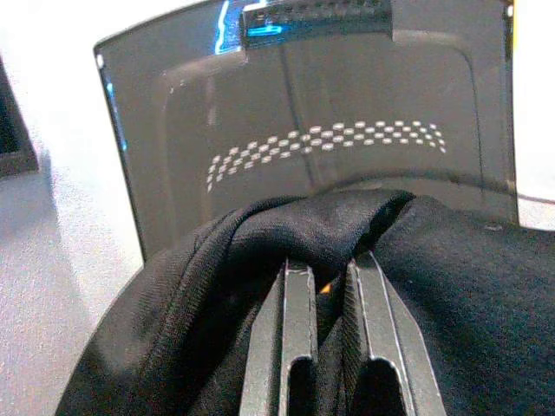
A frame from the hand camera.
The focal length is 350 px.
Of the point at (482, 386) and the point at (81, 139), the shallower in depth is the point at (482, 386).
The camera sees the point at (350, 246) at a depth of 0.096 meters.
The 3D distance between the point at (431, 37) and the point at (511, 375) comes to 0.360 meters.
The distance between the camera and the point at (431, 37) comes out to 0.354 meters.
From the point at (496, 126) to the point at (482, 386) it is 0.372 meters.
